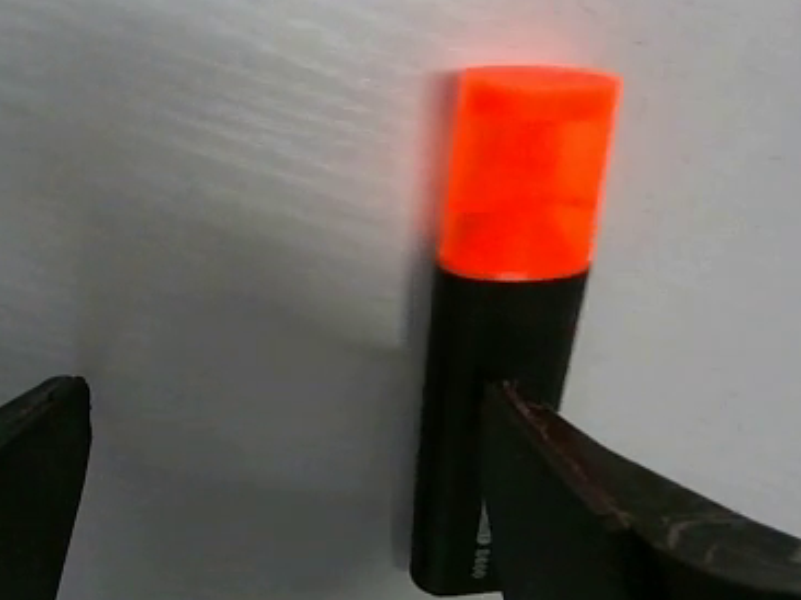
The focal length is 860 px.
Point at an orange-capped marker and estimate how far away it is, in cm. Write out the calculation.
Pixel: (532, 125)
Opposite edges: (516, 279), (540, 65)
Apparent size = √((540 − 516)² + (279 − 65)²) = 215 px
True size ≈ 3.5 cm
Depth = focal length × true size ÷ apparent size = 860 × 3.5 ÷ 215 = 14.0 cm
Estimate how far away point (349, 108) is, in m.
0.141
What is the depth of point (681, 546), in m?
0.076
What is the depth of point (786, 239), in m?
0.165
